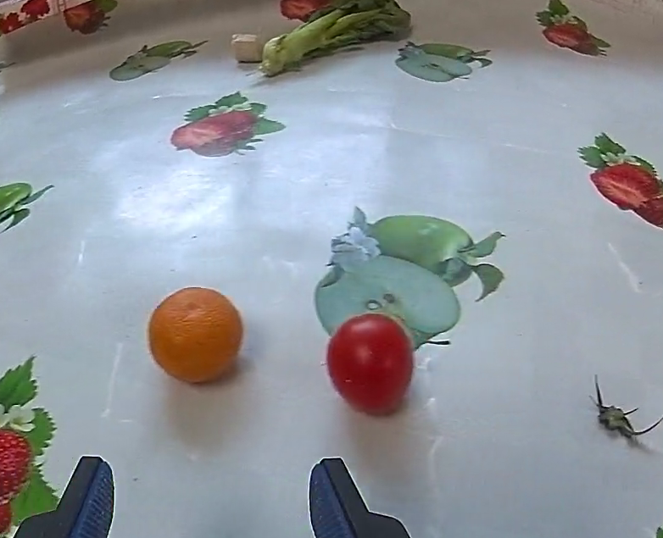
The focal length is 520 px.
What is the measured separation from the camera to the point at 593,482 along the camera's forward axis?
0.508ft

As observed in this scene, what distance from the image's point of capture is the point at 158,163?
309 mm

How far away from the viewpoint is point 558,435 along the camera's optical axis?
0.169m

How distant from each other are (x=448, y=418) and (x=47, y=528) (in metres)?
0.137

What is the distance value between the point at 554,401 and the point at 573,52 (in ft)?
1.272

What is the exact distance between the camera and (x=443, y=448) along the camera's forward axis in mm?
168

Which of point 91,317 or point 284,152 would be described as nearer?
point 91,317

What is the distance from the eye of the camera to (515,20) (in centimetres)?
46.5

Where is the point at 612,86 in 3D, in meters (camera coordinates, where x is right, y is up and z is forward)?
(0.246, 0.157, 0.380)

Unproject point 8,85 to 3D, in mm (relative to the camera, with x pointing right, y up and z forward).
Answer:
(-349, 223, 484)

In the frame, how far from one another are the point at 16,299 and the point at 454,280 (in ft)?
0.694

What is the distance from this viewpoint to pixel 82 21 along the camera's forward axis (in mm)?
528

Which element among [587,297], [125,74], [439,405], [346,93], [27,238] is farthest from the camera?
[125,74]

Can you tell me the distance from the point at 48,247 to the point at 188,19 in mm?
369

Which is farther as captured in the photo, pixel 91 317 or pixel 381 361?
pixel 91 317

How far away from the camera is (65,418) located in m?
0.178

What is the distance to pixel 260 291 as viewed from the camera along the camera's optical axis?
0.224m

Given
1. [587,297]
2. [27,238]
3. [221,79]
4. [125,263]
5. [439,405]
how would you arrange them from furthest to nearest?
1. [221,79]
2. [27,238]
3. [125,263]
4. [587,297]
5. [439,405]

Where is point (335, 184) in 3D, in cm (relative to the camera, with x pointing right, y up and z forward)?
(0.3, 4.5, 27.7)

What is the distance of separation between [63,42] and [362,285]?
0.530 meters

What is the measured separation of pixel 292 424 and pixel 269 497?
28 mm

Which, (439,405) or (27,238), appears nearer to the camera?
(439,405)

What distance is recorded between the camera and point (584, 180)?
280 mm
